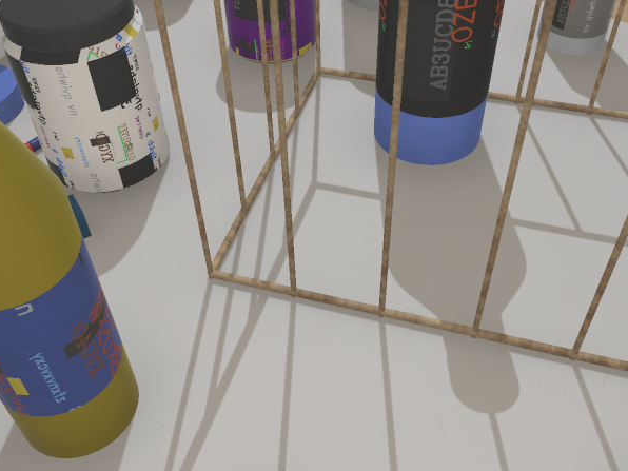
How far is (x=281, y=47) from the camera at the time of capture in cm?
56.6

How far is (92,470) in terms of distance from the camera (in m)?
0.339

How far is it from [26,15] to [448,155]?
275 millimetres

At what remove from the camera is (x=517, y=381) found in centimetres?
36.7

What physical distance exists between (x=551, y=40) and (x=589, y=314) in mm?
309

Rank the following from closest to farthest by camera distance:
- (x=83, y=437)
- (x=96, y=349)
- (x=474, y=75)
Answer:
(x=96, y=349), (x=83, y=437), (x=474, y=75)

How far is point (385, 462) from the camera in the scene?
1.111 ft

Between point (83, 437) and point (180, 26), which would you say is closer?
point (83, 437)

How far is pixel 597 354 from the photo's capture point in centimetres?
37.8

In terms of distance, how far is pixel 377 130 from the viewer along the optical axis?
49.9cm

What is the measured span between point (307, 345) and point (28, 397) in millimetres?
145

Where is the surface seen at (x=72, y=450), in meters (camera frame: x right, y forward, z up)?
(-0.116, 0.338, -0.103)

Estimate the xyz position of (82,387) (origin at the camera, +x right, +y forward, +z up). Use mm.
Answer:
(-102, 311, -67)

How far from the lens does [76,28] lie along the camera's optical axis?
0.389m

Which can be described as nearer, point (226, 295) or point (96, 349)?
point (96, 349)

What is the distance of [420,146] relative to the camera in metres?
0.477

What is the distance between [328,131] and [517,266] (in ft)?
0.567
